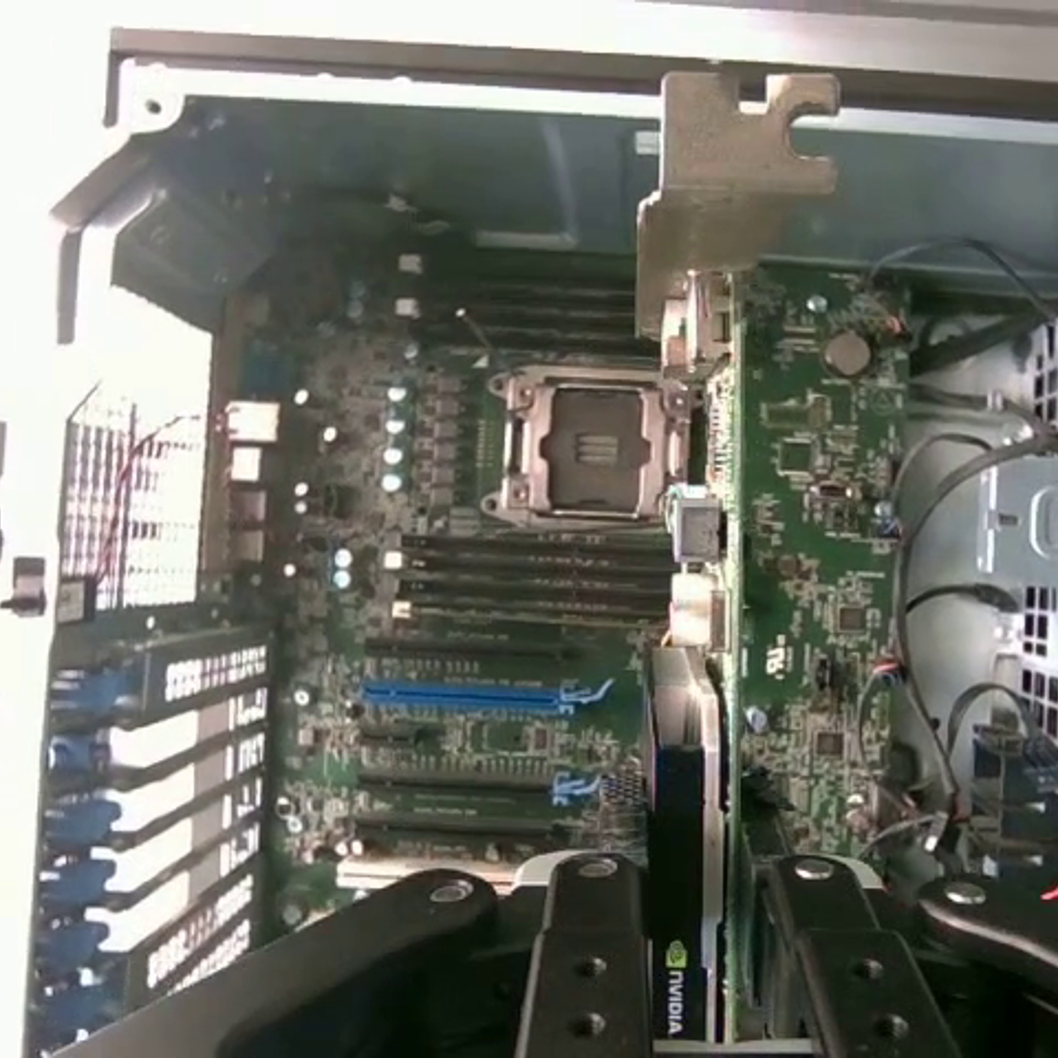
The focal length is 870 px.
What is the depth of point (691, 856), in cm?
12.5
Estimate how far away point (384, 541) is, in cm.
40.0
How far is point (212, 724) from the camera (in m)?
0.341
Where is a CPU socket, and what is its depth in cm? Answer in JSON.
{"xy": [596, 435], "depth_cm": 40.1}
